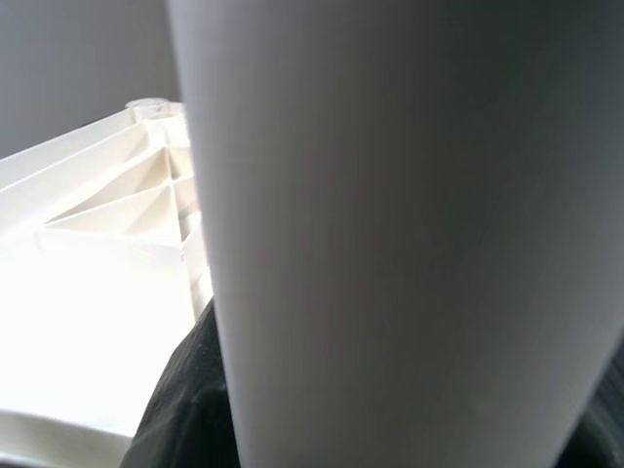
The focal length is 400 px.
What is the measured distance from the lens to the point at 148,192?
11.68 inches

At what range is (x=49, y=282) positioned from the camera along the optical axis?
0.221 meters

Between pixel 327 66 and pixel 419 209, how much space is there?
20mm

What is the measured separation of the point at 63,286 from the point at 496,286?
0.763 ft

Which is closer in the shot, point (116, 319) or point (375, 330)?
point (375, 330)

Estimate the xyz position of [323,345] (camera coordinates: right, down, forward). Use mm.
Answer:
(2, 17, 59)

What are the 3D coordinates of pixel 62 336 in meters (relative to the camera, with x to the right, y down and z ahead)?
(-0.116, 0.050, 0.183)

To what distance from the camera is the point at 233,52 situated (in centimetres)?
4.7

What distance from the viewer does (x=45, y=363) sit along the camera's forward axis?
0.166 metres

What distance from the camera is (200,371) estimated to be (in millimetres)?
64

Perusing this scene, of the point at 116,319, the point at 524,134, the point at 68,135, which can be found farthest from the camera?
the point at 68,135

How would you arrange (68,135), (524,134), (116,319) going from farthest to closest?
(68,135) → (116,319) → (524,134)

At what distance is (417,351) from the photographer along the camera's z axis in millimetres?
57

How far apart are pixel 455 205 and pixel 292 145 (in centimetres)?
2.2

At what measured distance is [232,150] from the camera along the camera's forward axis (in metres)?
0.055

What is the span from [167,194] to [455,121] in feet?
0.931

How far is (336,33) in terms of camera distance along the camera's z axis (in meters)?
0.044

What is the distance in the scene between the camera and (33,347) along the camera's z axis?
0.176 meters

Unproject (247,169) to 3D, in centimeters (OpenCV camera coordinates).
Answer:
(-0.9, -0.8, 5.4)

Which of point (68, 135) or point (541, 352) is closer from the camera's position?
point (541, 352)

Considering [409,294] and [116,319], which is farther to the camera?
[116,319]
